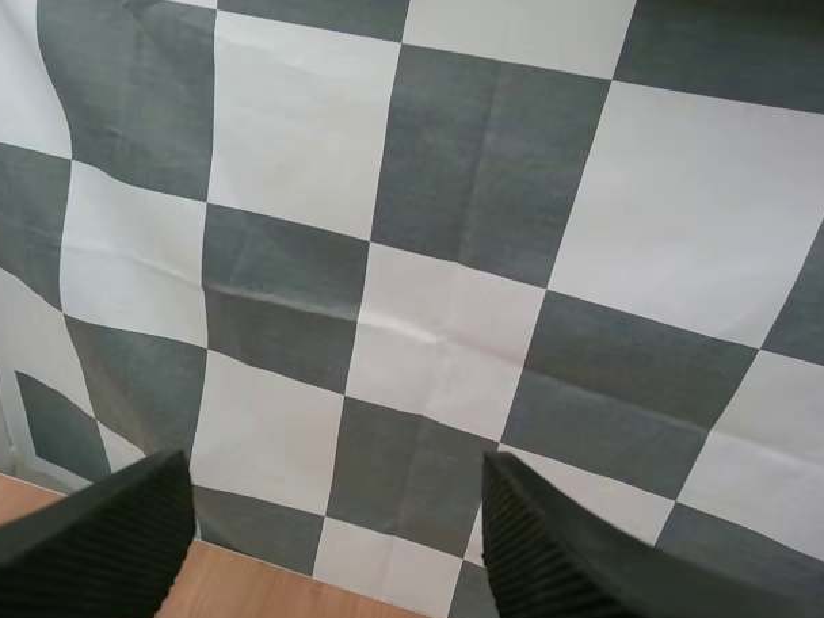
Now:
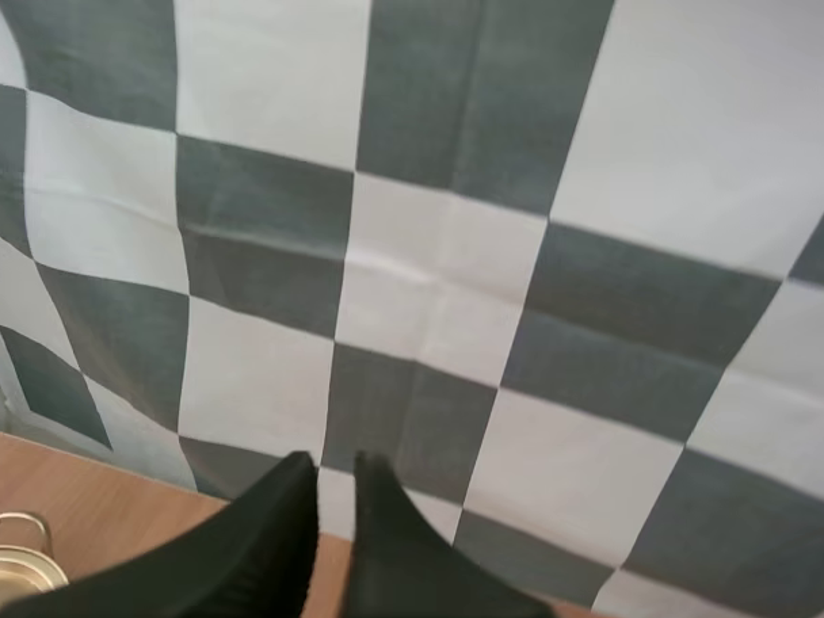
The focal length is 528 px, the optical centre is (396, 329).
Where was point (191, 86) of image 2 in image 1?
[224, 161]
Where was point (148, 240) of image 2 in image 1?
[172, 297]
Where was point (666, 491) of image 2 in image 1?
[659, 546]
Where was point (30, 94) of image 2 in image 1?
[74, 163]
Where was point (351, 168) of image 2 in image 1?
[367, 239]
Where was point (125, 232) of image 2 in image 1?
[151, 289]
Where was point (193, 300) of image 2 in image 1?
[210, 353]
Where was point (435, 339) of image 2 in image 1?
[440, 396]
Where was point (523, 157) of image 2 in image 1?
[524, 234]
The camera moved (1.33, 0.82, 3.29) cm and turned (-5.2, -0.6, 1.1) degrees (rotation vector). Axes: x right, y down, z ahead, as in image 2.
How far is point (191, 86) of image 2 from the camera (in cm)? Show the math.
In image 1: (224, 161)
Lens distortion: small
Without the rotation = (224, 161) rotated by (5.2, 0.6, -1.1) degrees = (221, 111)
Shift in x = 221 - 191 = 30 px
Pixels from centre = 221 - 396 = -175 px
Depth = (focal length * move right - pixels from centre * move ahead) / shift = (528 * 1.33 - (-175) * 3.29) / 30 = (702.24 - (-575.75)) / 30 = 1277.99 / 30 = 42.6 cm
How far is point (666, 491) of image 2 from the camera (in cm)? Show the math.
In image 1: (659, 546)
Lens distortion: small
Without the rotation = (659, 546) rotated by (5.2, 0.6, -1.1) degrees = (661, 488)
Shift in x = 661 - 666 = -5 px, too small to triangulate
Depth by eye ~ 45.0 cm
